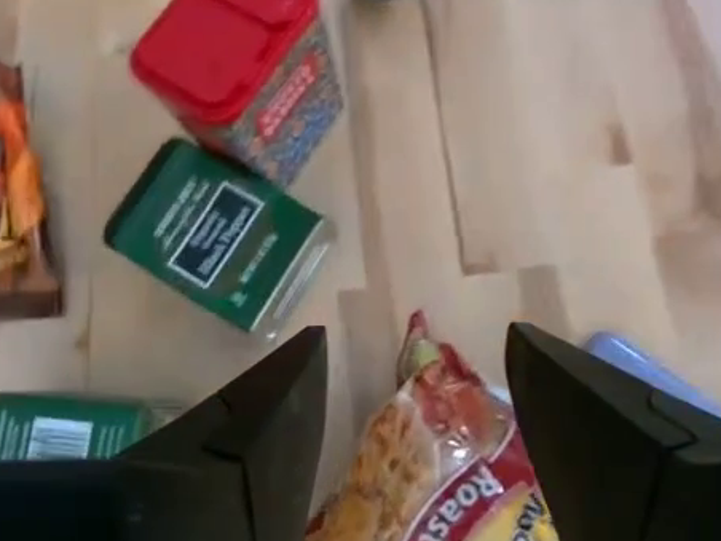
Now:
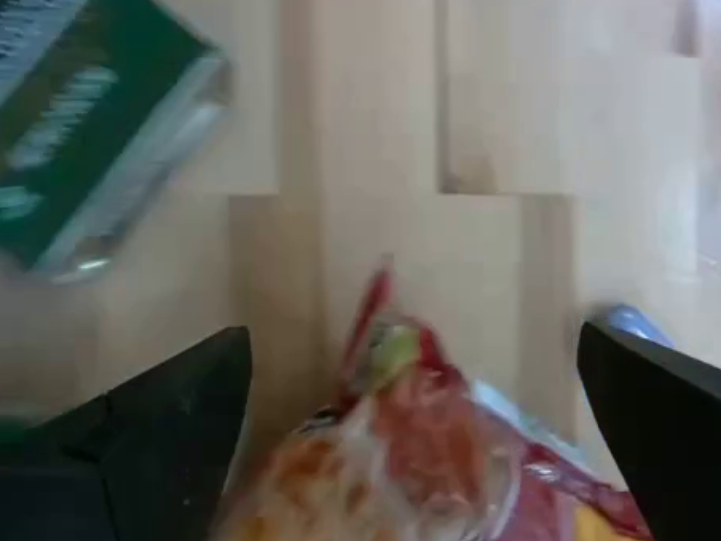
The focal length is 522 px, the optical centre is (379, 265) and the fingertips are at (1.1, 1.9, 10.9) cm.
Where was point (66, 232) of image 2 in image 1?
[261, 311]
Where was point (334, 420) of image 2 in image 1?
[395, 393]
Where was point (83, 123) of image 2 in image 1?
[263, 259]
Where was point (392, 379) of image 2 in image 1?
[422, 369]
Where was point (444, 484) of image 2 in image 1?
[457, 427]
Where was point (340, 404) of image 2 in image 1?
[397, 386]
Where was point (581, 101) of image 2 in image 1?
[549, 206]
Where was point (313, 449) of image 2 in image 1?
[385, 409]
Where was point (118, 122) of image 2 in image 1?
[282, 257]
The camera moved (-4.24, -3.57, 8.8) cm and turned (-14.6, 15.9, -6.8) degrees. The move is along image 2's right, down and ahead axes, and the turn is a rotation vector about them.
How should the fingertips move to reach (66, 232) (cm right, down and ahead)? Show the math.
Match in image 1: (261, 311)
Lens distortion: small
Corrected for the turn = (261, 311) rotated by (14.6, -15.9, 6.8) degrees = (93, 148)
Disparity in y = 148 − 232 = -84 px
Pixels from centre = 148 − 265 = -117 px
Depth = (focal length × move down − pixels from centre × move ahead) / disparity = (522 × (-3.57) − (-117) × 8.8) / (-84) = (-1863.54 − (-1029.6)) / (-84) = -833.94 / (-84) = 9.9 cm
Right of the camera = (x − centre x) × depth / focal length = (66 − 379) × 9.9 / 522 = -5.9 cm
Down from the camera = (y − centre y) × depth / focal length = (232 − 265) × 9.9 / 522 = -0.6 cm
From the fingertips = (right, down, depth) − fingertips = (-5.9, -0.6, 9.9) − (1.1, 1.9, 10.9) = (-7.0, -2.5, -1.0) cm
Between the fingers? no
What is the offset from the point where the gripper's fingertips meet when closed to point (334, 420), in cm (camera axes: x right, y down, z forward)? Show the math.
Match in image 1: (395, 393)
Lens distortion: small
Corrected for the turn = (395, 393) rotated by (14.6, -15.9, 6.8) degrees = (241, 251)
Disparity in y = 251 − 420 = -169 px
Pixels from centre = 251 − 265 = -14 px
Depth = (focal length × move down − pixels from centre × move ahead) / disparity = (522 × (-3.57) − (-14) × 8.8) / (-169) = (-1863.54 − (-123.2)) / (-169) = -1740.34 / (-169) = 10.3 cm
Right of the camera = (x − centre x) × depth / focal length = (334 − 379) × 10.3 / 522 = -0.9 cm
Down from the camera = (y − centre y) × depth / focal length = (420 − 265) × 10.3 / 522 = 3.1 cm
From the fingertips = (right, down, depth) − fingertips = (-0.9, 3.1, 10.3) − (1.1, 1.9, 10.9) = (-2.0, 1.2, -0.6) cm
Between the fingers? yes
